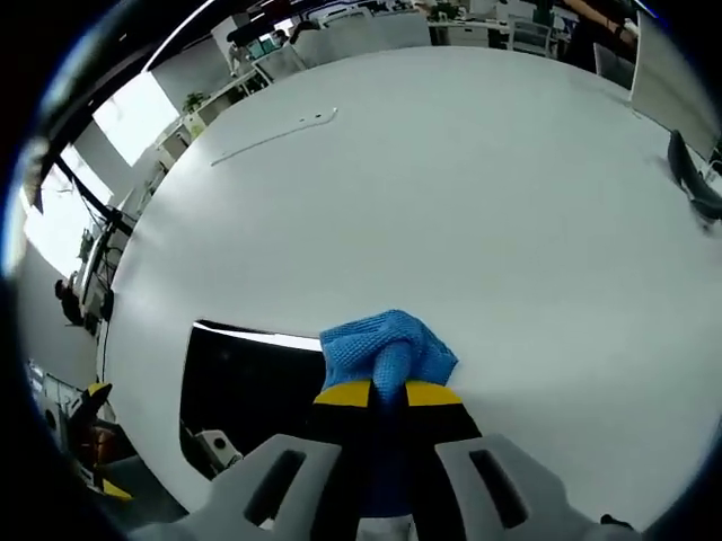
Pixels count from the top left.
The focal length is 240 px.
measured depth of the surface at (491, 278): 15 centimetres
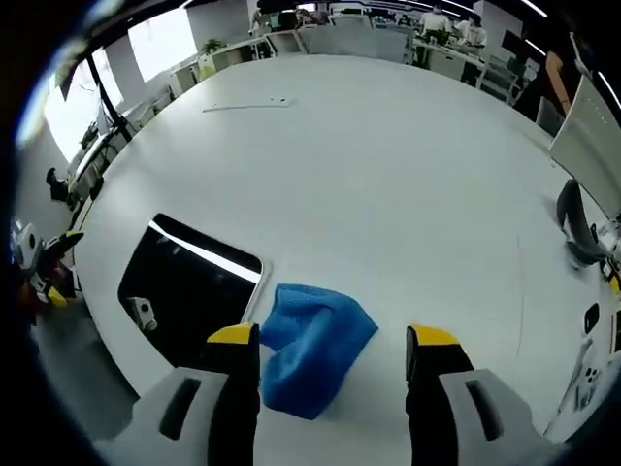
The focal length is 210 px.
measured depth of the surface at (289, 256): 21 centimetres
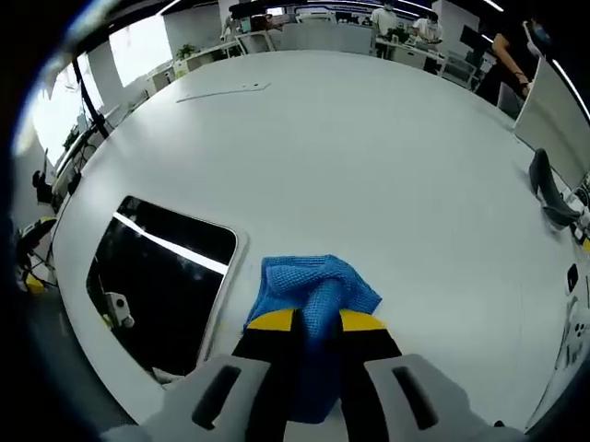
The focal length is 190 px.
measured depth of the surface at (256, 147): 22 centimetres
